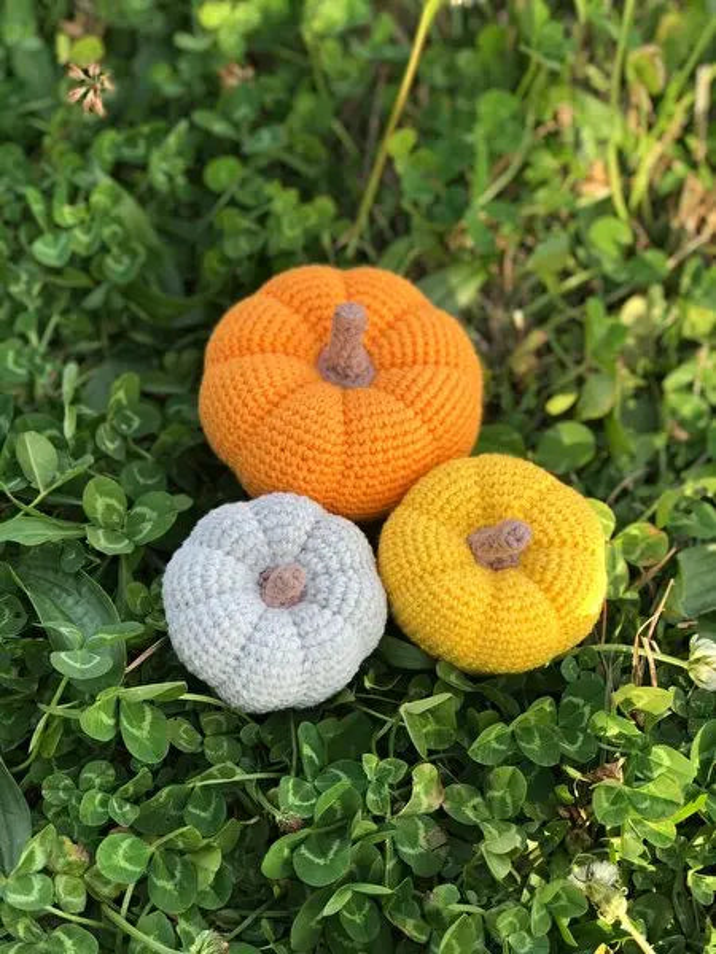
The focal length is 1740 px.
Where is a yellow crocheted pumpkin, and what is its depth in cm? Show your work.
Location: (494, 565)
Edge pixels: (384, 527), (600, 603)
Span in pixels = sqrt((600 - 384)^2 + (603 - 527)^2) = 229 px
Real span ≈ 7.4 cm
Distance = focal length * real span / span in pixels = 1740 * 7.4 / 229 = 56.2 cm
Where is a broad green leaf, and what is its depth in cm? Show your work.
Location: (70, 606)
Edge pixels: (31, 554), (121, 674)
Span in pixels = sqrt((121 - 31)^2 + (674 - 554)^2) = 150 px
Real span ≈ 5.0 cm
Distance = focal length * real span / span in pixels = 1740 * 5.0 / 150 = 58.0 cm
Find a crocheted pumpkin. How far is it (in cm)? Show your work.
Location: (339, 387)
Edge pixels: (202, 387), (479, 390)
Span in pixels = sqrt((479 - 202)^2 + (390 - 387)^2) = 277 px
Real span ≈ 9.4 cm
Distance = focal length * real span / span in pixels = 1740 * 9.4 / 277 = 59.0 cm
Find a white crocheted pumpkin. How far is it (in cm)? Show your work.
Location: (274, 601)
Edge pixels: (164, 597), (385, 608)
Span in pixels = sqrt((385 - 164)^2 + (608 - 597)^2) = 221 px
Real span ≈ 7.0 cm
Distance = focal length * real span / span in pixels = 1740 * 7.0 / 221 = 55.1 cm
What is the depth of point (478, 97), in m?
0.72
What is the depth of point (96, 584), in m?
0.58
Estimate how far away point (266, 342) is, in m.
0.60
